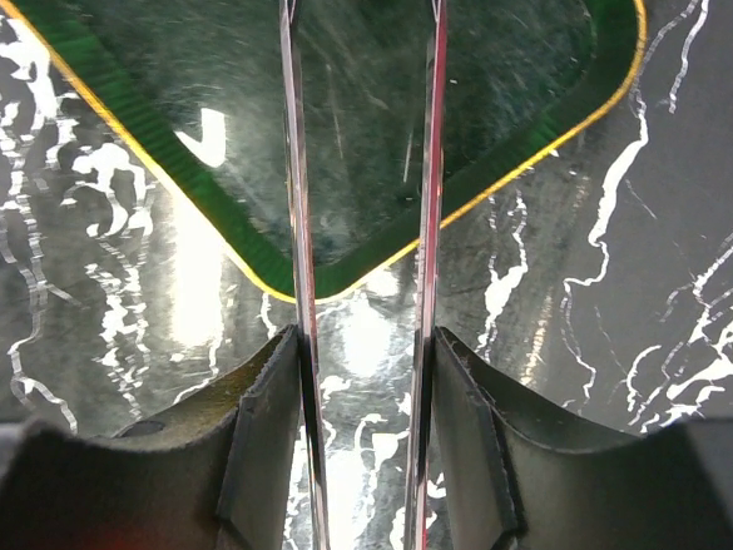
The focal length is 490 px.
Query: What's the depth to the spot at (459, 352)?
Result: 11.8 cm
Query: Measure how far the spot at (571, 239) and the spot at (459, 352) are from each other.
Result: 13.4 cm
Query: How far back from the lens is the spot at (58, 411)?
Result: 27.4 cm
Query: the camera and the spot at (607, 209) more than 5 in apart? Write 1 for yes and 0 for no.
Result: 1
